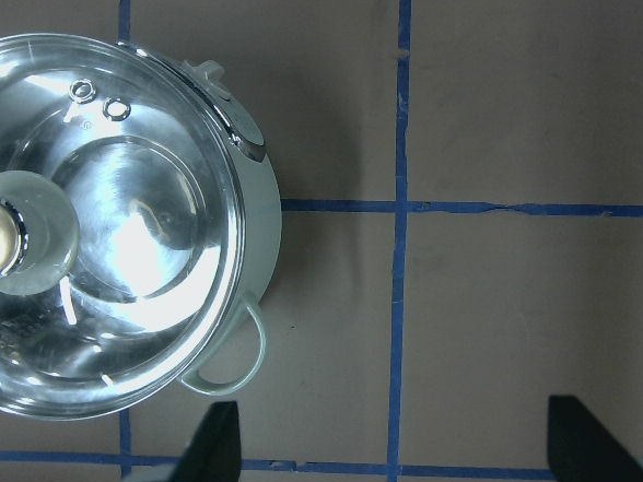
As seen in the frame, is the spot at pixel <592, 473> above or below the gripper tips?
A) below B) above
A
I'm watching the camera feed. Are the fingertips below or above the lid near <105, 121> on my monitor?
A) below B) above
A
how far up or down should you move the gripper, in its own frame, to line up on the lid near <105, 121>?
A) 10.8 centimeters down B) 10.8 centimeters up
B
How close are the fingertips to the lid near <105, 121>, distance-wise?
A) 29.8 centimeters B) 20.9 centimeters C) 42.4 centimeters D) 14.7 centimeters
A
